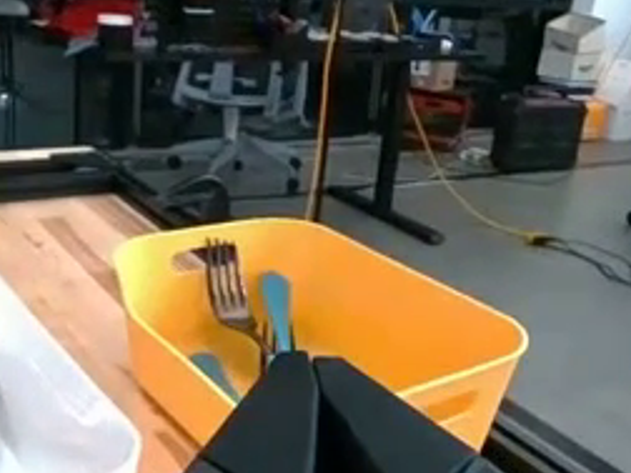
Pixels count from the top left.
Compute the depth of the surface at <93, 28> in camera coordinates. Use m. 2.48
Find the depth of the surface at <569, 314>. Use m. 2.91
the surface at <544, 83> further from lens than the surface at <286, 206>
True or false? true
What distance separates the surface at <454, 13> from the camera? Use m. 5.37
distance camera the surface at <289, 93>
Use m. 3.94
